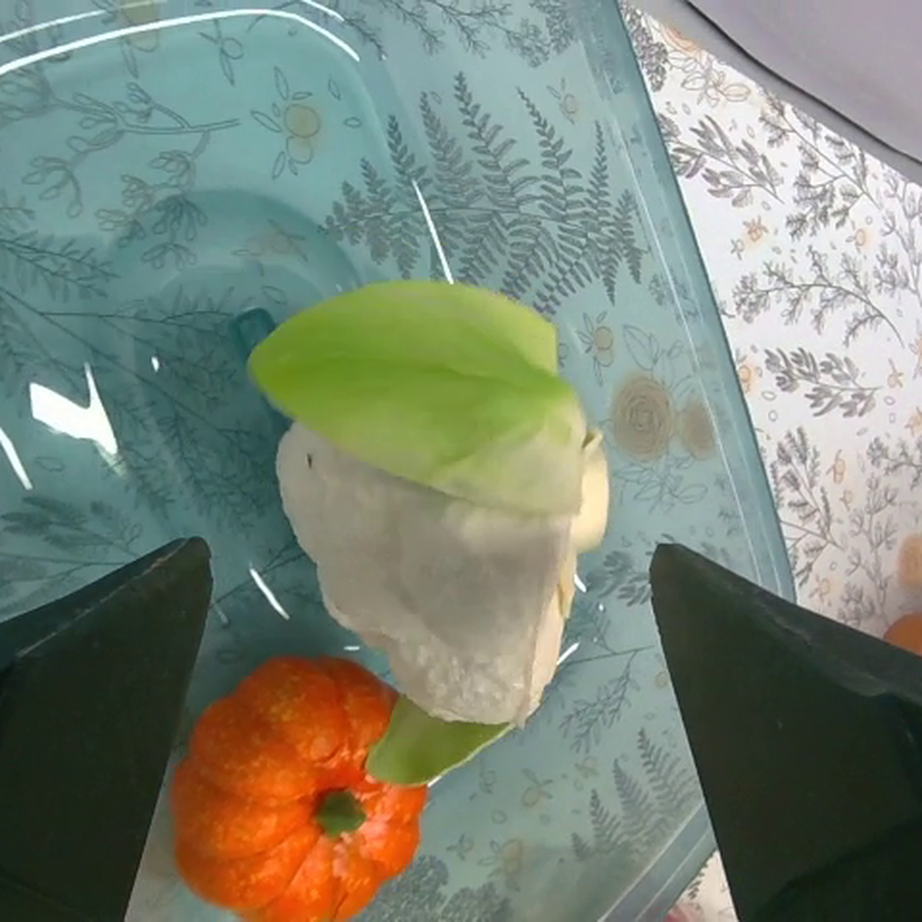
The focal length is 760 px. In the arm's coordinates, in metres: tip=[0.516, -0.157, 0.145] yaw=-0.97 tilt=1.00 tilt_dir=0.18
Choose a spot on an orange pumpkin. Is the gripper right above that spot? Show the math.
Orange pumpkin: at (291, 836)
Where the gripper would land: (372, 547)
Error right in the picture ≈ -0.001 m
Error up in the picture ≈ -0.086 m
Picture right, in the arm's axes = (cos(yaw), sin(yaw)) = (cos(-0.97), sin(-0.97)) = (0.565, -0.825)
Picture up, in the arm's axes = (-sin(yaw), cos(yaw)) = (0.825, 0.565)
Move = error right × picture right + error up × picture up = -0.001 × (0.565, -0.825) + (-0.086) × (0.825, 0.565) = (-0.072, -0.048) m
Target = tip + move = (0.516, -0.157) + (-0.072, -0.048) = (0.444, -0.205) m
Length of the move = √((-0.072)² + (-0.048)²) = 0.087 m
Lined up (within 0.02 m)? 0.087 ≥ 0.02, so no
